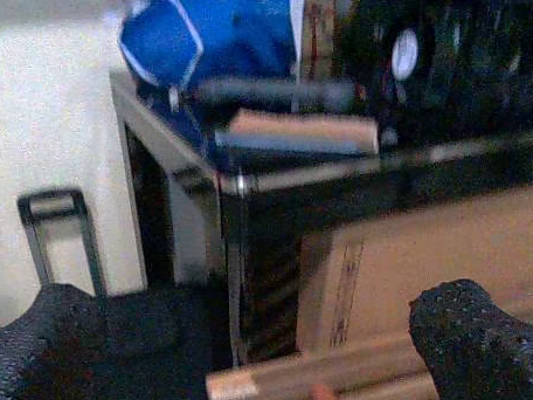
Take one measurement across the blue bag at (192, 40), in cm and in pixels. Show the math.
Physical size ≈ 27.5 cm
Opposite edges: (120, 40), (293, 40)
Size in the image = 293 - 120 = 173 px
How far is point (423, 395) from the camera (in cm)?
49.1
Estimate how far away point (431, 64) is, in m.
0.552
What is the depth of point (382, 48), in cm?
62.4
